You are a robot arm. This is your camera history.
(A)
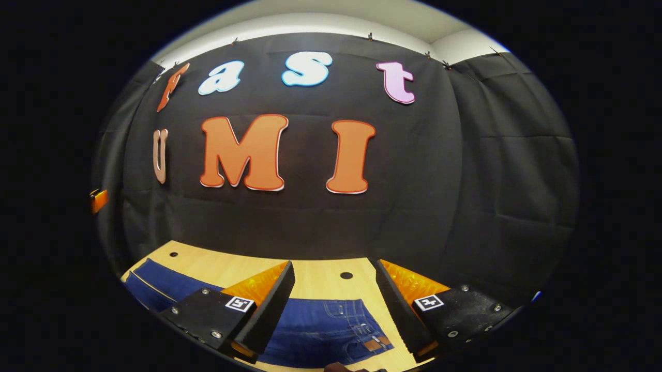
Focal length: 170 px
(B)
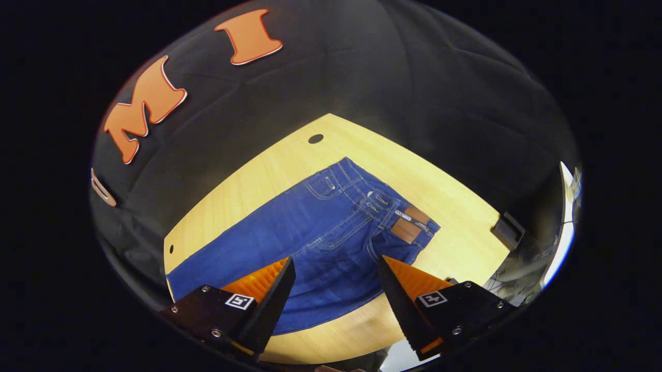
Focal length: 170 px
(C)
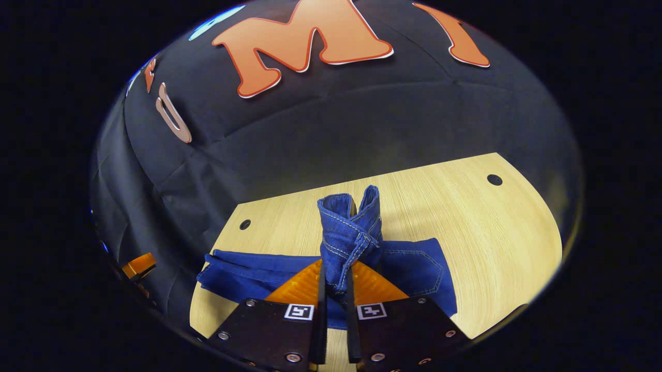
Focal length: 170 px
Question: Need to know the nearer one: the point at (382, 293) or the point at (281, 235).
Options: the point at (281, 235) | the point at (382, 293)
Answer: the point at (382, 293)

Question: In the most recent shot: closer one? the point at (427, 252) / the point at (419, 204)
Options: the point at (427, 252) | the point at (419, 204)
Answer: the point at (427, 252)

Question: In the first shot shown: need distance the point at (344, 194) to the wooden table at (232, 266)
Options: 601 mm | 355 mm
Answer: 601 mm

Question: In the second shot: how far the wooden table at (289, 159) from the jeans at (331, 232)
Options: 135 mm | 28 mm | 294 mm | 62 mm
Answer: 294 mm

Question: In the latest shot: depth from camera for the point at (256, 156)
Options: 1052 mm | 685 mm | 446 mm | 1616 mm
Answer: 446 mm

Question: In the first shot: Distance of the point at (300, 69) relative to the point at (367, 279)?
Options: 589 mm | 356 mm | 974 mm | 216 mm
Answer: 974 mm

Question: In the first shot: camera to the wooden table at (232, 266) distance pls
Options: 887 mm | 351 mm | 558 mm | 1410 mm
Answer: 558 mm

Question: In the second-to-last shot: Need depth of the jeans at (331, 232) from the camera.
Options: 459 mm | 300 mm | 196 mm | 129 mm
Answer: 300 mm

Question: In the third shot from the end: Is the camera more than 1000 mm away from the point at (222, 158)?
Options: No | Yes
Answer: No

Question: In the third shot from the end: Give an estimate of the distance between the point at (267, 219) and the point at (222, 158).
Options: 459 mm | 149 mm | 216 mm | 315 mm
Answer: 315 mm

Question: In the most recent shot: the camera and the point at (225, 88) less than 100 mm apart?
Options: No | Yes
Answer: No

